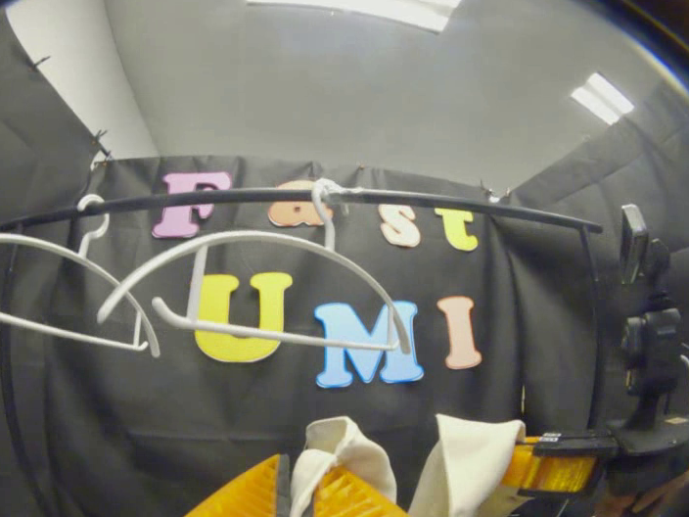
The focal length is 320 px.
If you stretched a string from pixel (279, 59) straight to the dark rail at pixel (449, 203), how long would it be?
6.9 ft
So how far away from us is the dark rail at pixel (449, 203) in this picture?
1.2 ft
What's the depth to pixel (294, 209)?
3.9 ft
Find the depth of pixel (297, 99).
6.9 ft
Estimate the true distance between pixel (297, 99) and pixel (461, 251).
5.8 ft
